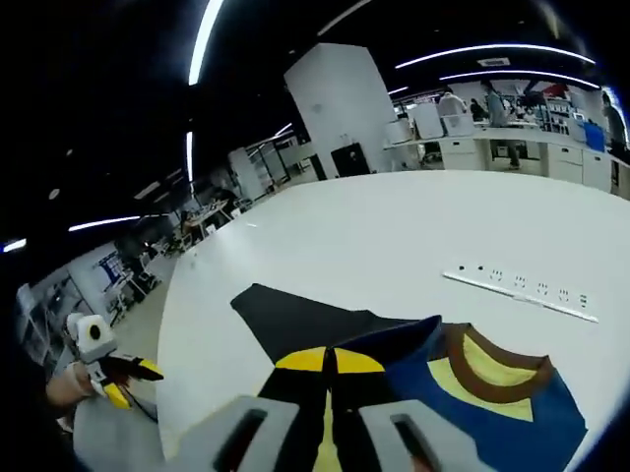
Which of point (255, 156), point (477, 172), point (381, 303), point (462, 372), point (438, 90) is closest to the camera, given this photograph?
point (462, 372)

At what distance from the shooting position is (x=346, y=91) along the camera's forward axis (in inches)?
82.81

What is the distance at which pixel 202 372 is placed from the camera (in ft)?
0.908

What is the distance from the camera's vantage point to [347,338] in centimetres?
26.0

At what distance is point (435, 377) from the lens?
0.164 m

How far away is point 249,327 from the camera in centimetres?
35.0

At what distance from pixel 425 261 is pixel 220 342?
1.351 ft

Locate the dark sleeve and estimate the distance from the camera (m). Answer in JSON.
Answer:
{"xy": [295, 317], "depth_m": 0.335}

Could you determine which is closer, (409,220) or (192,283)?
(409,220)

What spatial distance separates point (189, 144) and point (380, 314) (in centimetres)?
492.7

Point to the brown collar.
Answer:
(497, 372)

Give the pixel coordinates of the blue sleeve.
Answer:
(472,408)

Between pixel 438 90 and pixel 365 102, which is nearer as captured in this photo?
pixel 365 102

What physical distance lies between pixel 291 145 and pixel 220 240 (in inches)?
199.86

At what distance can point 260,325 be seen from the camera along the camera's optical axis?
0.345 m

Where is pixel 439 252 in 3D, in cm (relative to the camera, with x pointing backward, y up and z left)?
(-33.8, -0.3, -20.5)

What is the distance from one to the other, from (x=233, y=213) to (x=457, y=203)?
56.29 inches

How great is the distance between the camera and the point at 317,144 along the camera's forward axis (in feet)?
9.366

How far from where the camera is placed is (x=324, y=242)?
1.786 feet

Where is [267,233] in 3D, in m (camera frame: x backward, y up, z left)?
(-0.813, 0.070, 0.239)
